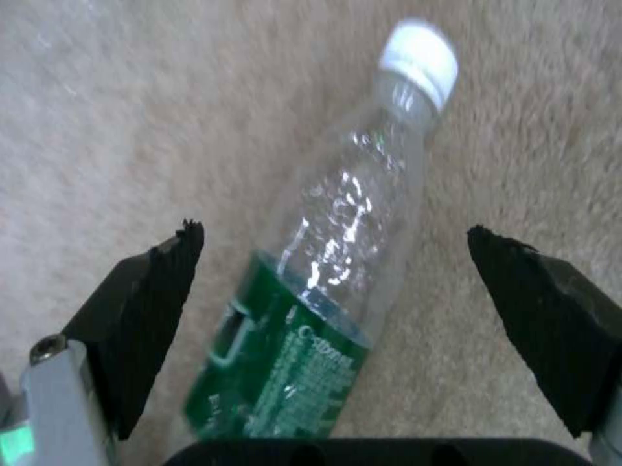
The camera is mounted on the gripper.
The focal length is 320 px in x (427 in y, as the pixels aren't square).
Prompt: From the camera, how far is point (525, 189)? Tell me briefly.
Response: About 14.9 cm.

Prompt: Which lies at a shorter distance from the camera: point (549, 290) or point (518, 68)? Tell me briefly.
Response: Point (549, 290) is the nearer one.

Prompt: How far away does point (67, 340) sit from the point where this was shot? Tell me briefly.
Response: It's roughly 6.5 cm from the lens.

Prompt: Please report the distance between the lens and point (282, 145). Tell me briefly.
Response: I'd say 17.1 cm.

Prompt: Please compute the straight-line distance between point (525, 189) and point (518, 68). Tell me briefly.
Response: Close to 4.3 cm.

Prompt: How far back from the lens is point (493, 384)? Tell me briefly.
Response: Looks like 15.0 cm.

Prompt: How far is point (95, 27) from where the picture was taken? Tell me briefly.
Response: It's about 19.5 cm away.

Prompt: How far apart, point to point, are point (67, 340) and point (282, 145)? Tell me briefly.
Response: Straight line: 12.3 cm.

